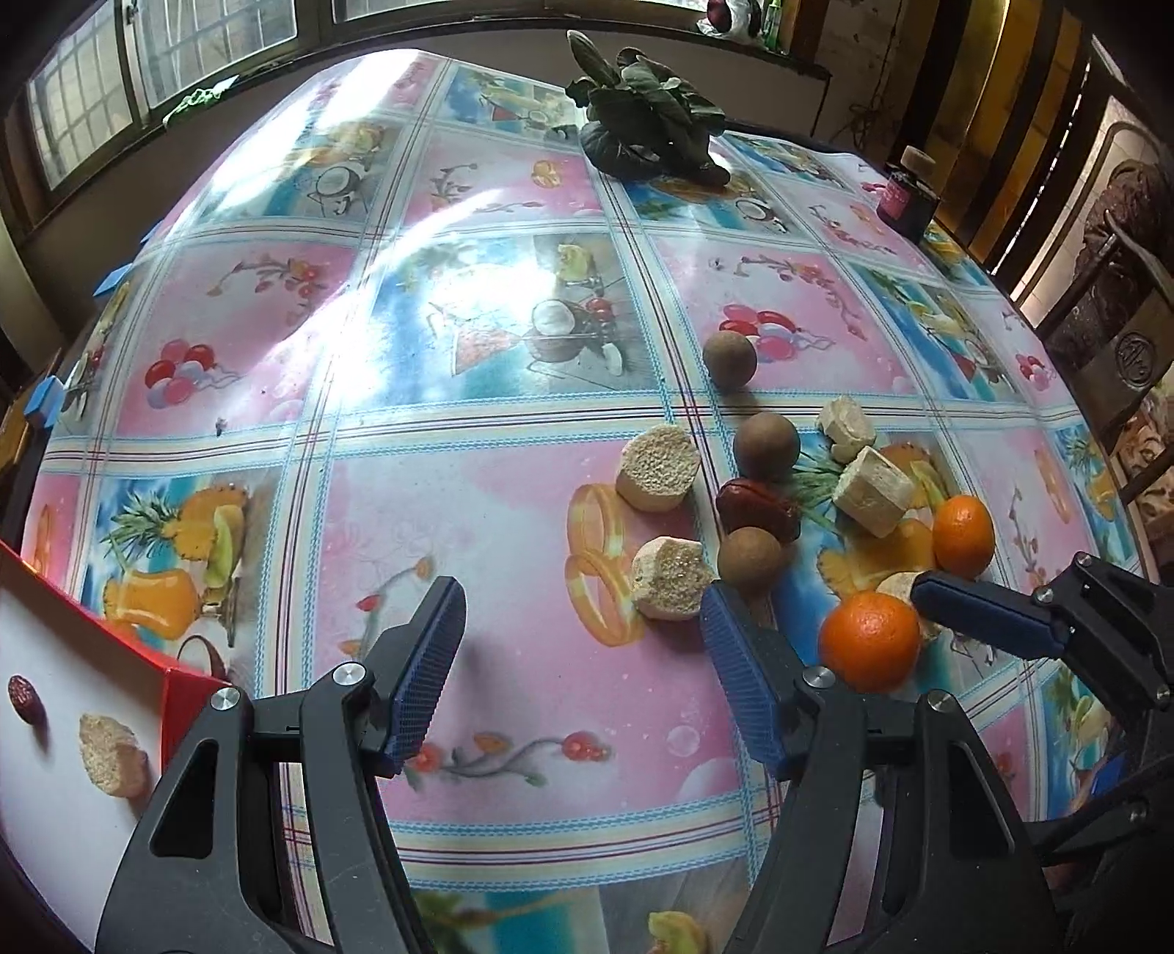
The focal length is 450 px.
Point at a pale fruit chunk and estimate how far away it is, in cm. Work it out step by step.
Location: (670, 574)
Edges: (673, 538), (673, 620)
Apparent size = 620 - 538 = 82 px
Real size: about 2.4 cm
Depth = focal length * real size / apparent size = 450 * 2.4 / 82 = 13.2 cm
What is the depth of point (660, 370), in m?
0.180
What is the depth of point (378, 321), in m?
0.189
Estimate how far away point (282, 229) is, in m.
0.196
